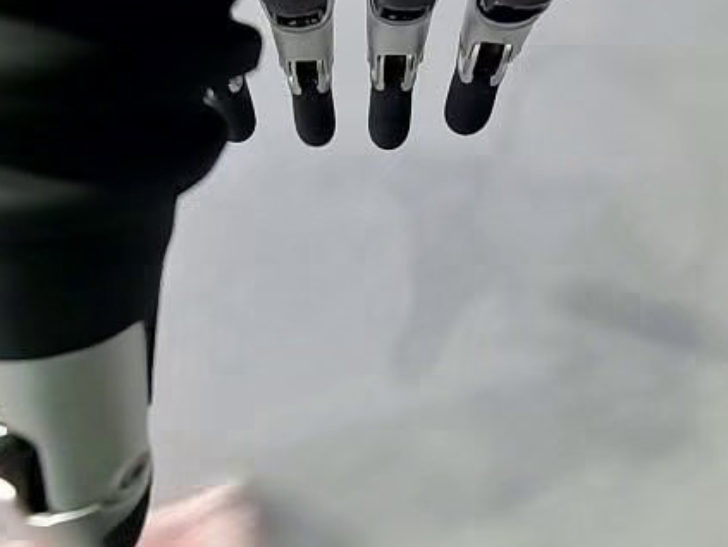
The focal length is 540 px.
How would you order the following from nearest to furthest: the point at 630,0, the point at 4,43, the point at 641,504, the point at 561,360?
the point at 4,43
the point at 630,0
the point at 561,360
the point at 641,504

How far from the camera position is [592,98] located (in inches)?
11.12

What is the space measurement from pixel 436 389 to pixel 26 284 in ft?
0.849

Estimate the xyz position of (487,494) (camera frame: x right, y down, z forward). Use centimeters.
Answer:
(7.6, 13.6, 34.2)

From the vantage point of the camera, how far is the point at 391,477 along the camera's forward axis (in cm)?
30.7

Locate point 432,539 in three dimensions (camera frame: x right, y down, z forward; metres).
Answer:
(0.041, 0.161, 0.335)

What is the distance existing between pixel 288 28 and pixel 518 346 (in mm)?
236

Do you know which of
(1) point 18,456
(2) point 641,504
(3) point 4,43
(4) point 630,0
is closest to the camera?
(3) point 4,43

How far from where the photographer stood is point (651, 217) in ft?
1.061

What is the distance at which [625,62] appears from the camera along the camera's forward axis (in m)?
0.283

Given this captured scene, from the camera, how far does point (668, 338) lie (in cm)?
36.0

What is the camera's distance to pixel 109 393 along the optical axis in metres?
0.077

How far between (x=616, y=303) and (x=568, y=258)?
0.171ft

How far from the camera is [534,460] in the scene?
0.348 m

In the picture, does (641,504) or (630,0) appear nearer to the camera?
(630,0)

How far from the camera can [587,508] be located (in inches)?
15.07

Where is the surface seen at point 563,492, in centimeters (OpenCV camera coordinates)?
(13.1, 14.4, 36.8)

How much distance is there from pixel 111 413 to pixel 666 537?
1.563 ft

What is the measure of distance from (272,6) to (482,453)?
11.38 inches

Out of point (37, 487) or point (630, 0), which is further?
point (630, 0)

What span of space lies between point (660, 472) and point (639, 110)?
0.850 feet

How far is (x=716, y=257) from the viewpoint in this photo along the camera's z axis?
0.355m

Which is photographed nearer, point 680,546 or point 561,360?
point 561,360
